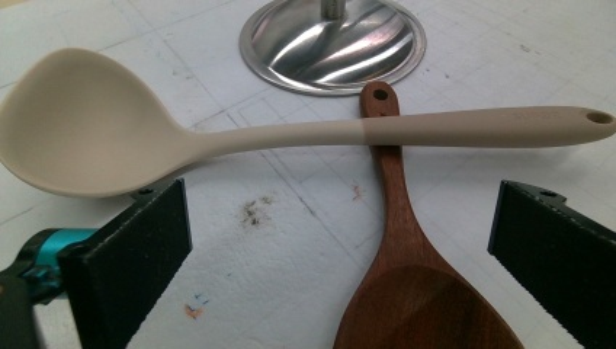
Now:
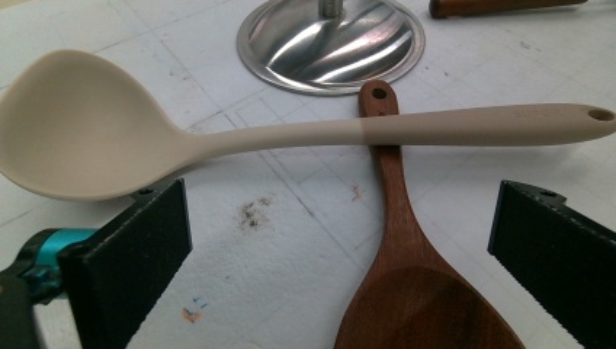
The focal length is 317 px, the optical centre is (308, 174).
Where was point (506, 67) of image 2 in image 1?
[506, 70]
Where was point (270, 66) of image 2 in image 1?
[273, 66]
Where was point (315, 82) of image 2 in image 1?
[317, 82]
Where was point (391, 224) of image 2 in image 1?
[391, 223]
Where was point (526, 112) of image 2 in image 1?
[526, 114]
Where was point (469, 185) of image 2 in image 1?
[469, 186]
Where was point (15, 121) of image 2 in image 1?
[21, 118]
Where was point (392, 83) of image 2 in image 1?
[394, 85]
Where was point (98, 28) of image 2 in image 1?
[101, 27]
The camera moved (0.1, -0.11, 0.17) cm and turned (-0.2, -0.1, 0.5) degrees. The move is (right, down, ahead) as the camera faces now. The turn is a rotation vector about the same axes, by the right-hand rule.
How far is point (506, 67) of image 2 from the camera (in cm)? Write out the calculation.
Same point in image 1: (506, 70)
Lens distortion: small
Corrected for the turn = (506, 70) rotated by (0.2, 0.1, -0.5) degrees = (506, 67)
Parallax in x = 506 - 506 = 0 px, too small to triangulate
Depth by eye ≈ 22.6 cm
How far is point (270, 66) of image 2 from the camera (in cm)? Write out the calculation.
Same point in image 1: (273, 66)
Lens distortion: small
Corrected for the turn = (273, 66) rotated by (0.2, 0.1, -0.5) degrees = (273, 65)
Parallax in x = 273 - 270 = 3 px, too small to triangulate
Depth by eye ≈ 23.0 cm
